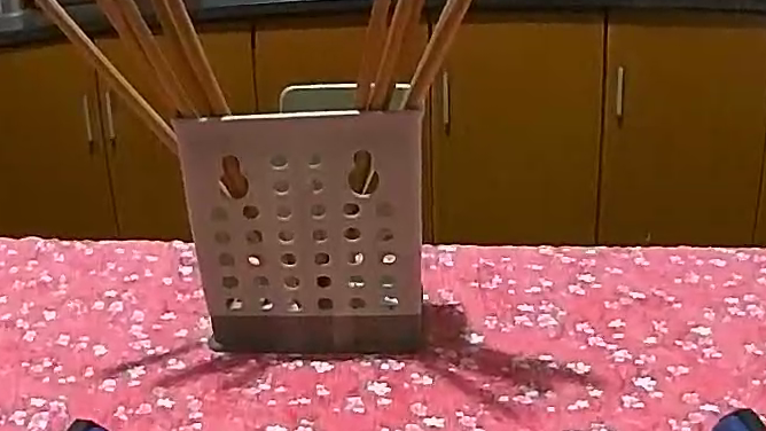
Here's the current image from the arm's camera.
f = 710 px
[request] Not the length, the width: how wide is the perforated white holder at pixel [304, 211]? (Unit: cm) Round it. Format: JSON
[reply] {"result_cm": 13}
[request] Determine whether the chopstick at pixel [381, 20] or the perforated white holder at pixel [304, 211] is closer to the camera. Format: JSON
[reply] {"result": "chopstick"}
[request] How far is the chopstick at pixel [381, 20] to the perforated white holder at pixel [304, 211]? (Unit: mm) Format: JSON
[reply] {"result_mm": 112}
